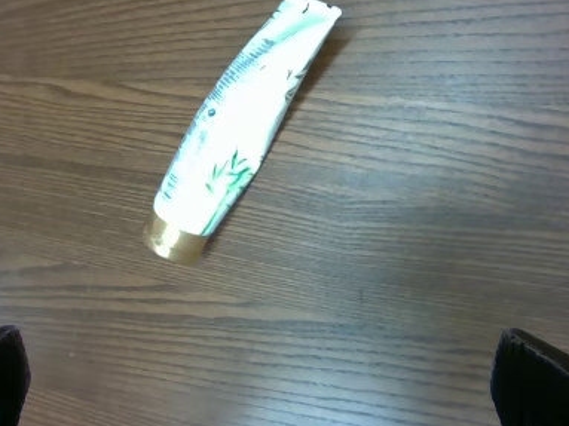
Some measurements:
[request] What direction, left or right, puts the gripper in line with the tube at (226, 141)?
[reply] Left.
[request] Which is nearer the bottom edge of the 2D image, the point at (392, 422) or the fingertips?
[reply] The point at (392, 422).
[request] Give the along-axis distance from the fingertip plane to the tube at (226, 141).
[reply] 244 millimeters.
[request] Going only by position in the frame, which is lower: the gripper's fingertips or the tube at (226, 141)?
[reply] The gripper's fingertips.
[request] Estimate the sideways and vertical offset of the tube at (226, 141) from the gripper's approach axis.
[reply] Left by 23 millimeters, down by 46 millimeters.
